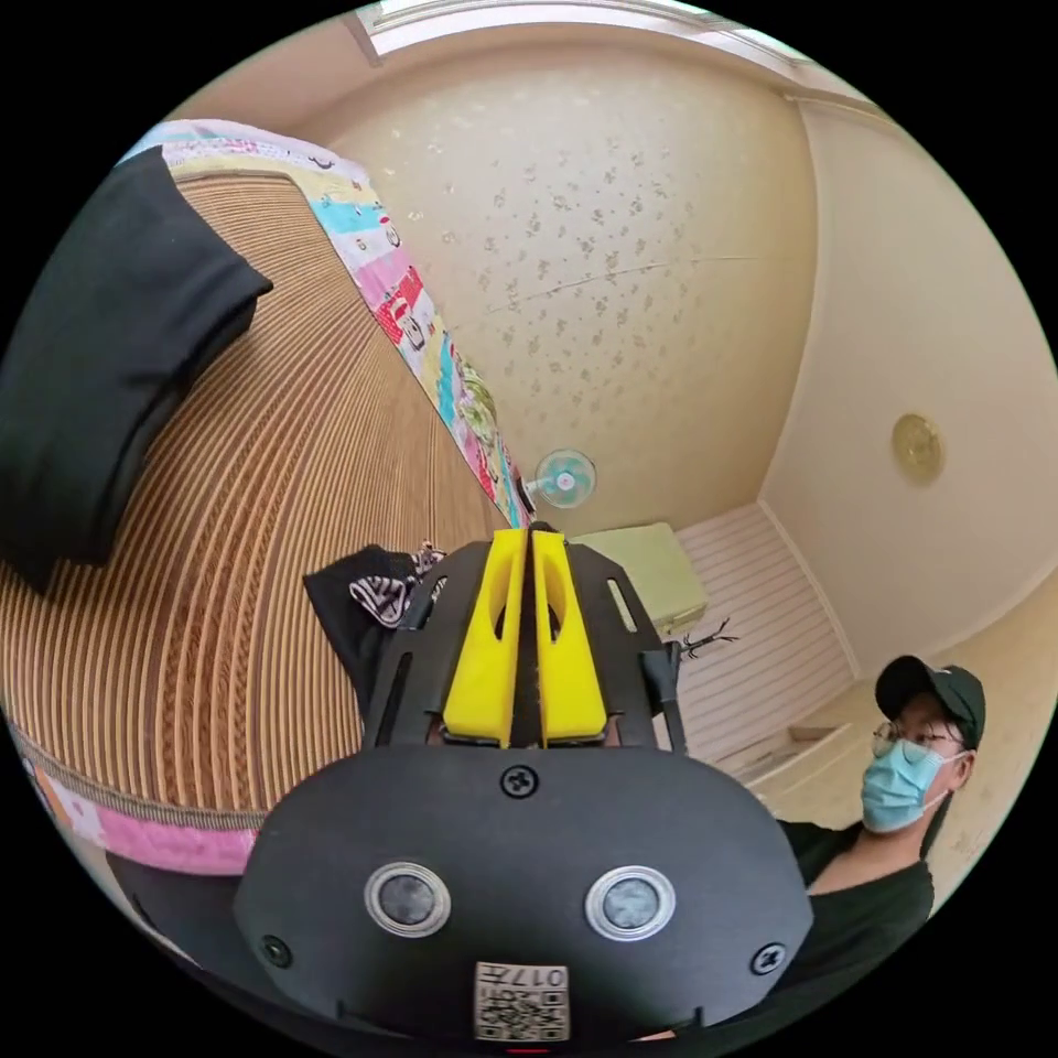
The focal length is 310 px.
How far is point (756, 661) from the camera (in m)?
2.59
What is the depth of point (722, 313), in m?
1.53
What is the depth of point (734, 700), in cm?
251.2
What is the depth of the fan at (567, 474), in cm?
203.3
